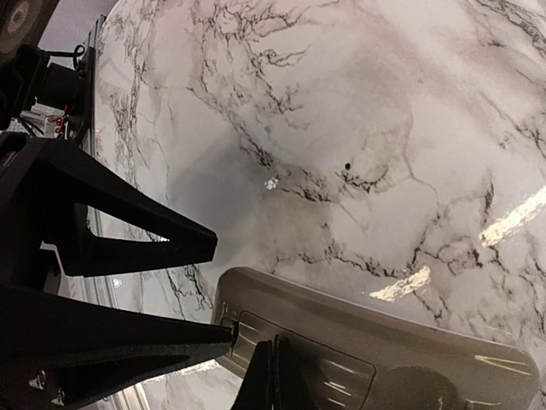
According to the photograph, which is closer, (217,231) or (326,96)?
(326,96)

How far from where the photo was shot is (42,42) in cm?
43.1

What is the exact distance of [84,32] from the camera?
1.503 feet

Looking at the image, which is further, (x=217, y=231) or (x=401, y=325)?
(x=217, y=231)

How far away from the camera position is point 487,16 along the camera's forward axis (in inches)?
3.24

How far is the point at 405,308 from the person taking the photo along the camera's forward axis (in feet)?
0.309

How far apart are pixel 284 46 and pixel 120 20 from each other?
1.119 feet

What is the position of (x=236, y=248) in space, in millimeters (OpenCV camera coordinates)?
(-15, 22, 144)

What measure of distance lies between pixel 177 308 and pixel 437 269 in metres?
0.142

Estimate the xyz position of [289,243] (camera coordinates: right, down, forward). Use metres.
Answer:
(0.010, 0.017, 0.127)

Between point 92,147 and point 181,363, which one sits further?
point 92,147

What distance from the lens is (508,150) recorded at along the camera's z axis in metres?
0.079

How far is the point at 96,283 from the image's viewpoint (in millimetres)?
242

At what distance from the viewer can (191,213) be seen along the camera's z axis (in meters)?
0.168

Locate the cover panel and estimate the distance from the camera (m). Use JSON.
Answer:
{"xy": [316, 363], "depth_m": 0.088}

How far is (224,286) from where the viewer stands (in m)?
0.122

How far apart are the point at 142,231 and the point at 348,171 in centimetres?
15.2

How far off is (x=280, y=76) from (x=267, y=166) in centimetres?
4.8
